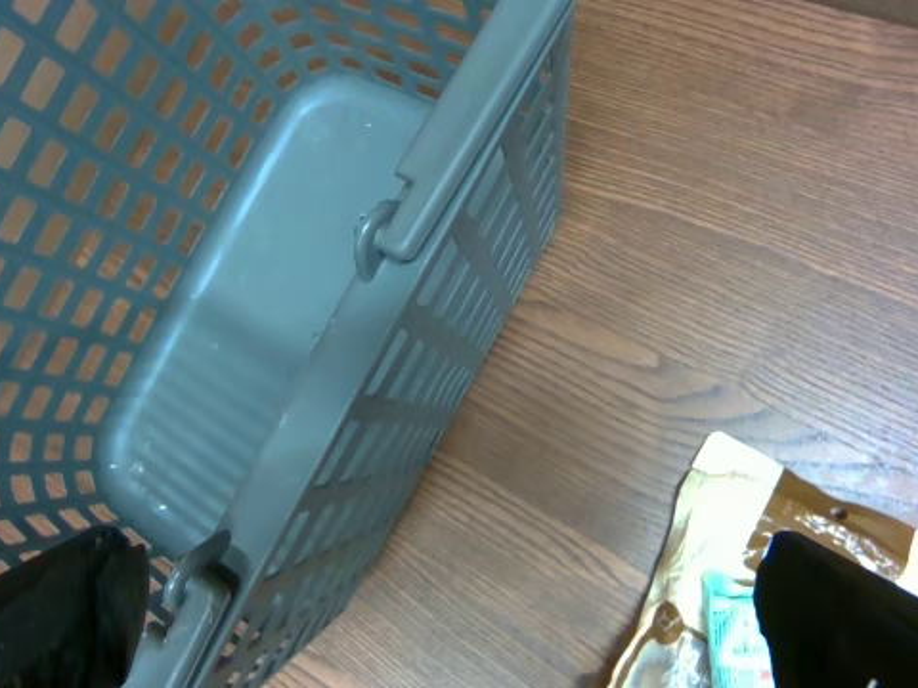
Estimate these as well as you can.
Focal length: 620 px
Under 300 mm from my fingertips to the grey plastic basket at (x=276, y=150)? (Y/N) N
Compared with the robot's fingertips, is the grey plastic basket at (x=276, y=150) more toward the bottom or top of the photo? top
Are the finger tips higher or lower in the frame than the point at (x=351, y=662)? higher
